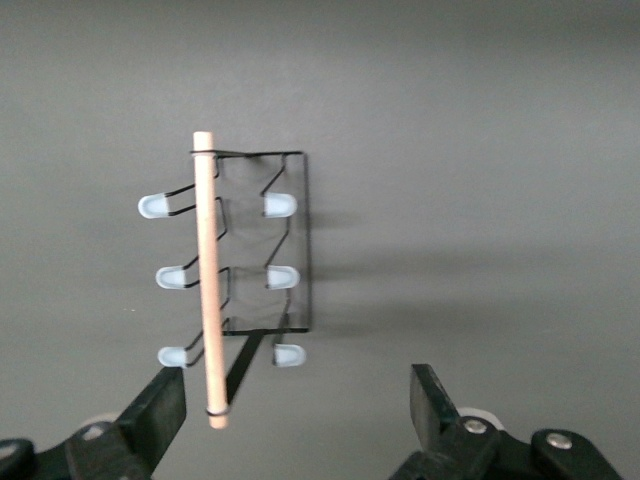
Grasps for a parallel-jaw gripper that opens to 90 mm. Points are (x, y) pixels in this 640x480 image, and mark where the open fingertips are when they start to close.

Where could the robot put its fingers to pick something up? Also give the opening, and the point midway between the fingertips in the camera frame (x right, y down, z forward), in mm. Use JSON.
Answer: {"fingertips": [[283, 223], [285, 181]], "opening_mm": 39, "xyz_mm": [-35, -38, 356]}

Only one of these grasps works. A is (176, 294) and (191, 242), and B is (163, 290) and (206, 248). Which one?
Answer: A

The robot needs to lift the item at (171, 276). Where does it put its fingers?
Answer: [[183, 249], [186, 291]]

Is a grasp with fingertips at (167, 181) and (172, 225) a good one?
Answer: Yes

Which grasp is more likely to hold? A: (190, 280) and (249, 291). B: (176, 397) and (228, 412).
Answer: A

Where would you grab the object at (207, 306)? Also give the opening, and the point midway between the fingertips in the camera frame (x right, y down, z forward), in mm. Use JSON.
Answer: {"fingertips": [[192, 295], [248, 308]], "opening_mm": 52, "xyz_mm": [-92, 52, 347]}

